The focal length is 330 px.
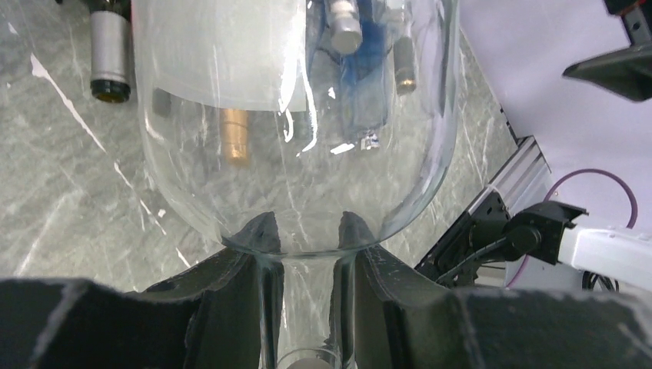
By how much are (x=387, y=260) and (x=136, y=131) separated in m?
0.313

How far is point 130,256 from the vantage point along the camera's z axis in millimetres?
309

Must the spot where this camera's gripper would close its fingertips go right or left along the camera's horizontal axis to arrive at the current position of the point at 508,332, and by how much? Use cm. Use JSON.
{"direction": "right", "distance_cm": 2.4}

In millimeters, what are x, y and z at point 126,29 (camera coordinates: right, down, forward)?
(-170, -134, 281)

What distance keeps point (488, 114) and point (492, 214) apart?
7.43 inches

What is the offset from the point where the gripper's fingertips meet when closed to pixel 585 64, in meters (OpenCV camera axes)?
(0.193, -0.105, 0.086)

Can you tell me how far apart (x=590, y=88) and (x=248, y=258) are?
69.1 centimetres

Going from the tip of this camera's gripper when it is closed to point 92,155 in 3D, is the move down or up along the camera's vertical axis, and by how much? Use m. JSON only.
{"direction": "up", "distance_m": 0.046}

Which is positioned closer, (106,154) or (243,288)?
(243,288)

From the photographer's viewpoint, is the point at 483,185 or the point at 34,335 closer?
the point at 34,335

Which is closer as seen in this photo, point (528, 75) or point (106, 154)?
point (106, 154)

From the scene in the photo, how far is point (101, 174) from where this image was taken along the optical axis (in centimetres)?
30.5

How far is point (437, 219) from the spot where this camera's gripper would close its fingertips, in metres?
0.410

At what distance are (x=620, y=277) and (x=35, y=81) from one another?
624 millimetres

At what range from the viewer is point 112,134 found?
314 mm

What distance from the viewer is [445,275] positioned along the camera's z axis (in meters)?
0.491

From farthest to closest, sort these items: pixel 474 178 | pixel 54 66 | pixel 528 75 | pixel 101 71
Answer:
1. pixel 528 75
2. pixel 474 178
3. pixel 54 66
4. pixel 101 71

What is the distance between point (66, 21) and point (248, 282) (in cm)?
35.5

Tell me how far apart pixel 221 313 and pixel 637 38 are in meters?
0.369

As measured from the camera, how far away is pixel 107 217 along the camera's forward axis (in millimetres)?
304

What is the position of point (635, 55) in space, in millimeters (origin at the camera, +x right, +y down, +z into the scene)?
(212, -90, 225)

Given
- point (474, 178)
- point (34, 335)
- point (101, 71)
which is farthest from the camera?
point (474, 178)

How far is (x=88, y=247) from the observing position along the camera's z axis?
29.4 centimetres

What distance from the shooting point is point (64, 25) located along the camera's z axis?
0.305 m

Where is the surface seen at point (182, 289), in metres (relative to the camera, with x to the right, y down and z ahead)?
(-0.030, 0.022, 0.070)

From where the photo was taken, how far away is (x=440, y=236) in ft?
1.693

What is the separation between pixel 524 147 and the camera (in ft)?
2.171
